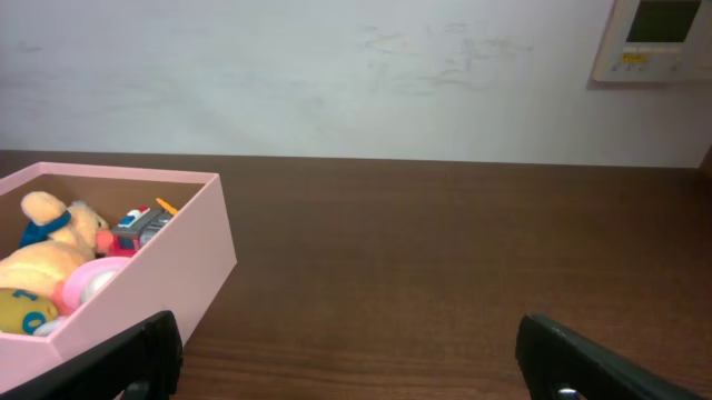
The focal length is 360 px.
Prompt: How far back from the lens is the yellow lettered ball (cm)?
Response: Approximately 24.4 centimeters.

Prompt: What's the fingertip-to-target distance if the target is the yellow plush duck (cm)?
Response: Approximately 31.3 centimeters.

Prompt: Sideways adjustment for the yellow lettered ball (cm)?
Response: 22.2 centimeters left.

